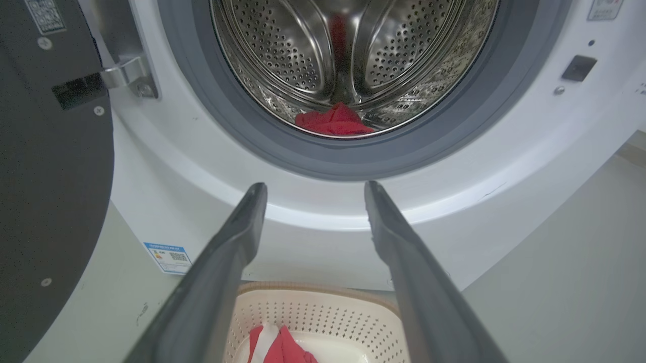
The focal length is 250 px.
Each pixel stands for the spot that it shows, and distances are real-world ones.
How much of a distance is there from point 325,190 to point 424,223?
0.474ft

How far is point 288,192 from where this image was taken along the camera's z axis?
0.343 meters

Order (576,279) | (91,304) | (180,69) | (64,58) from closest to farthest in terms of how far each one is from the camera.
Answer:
(64,58), (180,69), (91,304), (576,279)

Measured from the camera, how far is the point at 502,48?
23.7 cm

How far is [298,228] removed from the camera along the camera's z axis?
0.364 metres

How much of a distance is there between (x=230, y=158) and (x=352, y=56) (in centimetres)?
41.7

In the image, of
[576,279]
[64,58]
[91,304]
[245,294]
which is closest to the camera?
[64,58]

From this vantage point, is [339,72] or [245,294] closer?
[245,294]

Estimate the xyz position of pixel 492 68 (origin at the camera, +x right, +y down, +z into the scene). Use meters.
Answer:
(0.176, -0.110, 0.249)

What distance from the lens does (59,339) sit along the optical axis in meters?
0.414

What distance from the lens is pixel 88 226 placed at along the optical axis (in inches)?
8.82

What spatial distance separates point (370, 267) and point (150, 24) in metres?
0.438

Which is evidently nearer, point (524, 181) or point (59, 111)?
point (59, 111)

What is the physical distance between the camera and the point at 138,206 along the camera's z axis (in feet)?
1.132

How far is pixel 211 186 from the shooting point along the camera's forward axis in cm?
32.3

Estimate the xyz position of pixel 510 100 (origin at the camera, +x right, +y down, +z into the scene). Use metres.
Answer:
(0.188, -0.075, 0.241)

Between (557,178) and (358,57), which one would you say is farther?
(358,57)

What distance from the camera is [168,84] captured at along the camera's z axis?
0.248 m

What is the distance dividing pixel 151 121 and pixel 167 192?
0.317 feet

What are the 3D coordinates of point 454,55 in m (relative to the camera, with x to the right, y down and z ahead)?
(0.272, -0.245, 0.499)

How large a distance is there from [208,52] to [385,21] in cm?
43.7

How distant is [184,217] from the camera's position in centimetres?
35.7

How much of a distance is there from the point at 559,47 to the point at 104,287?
30.80 inches
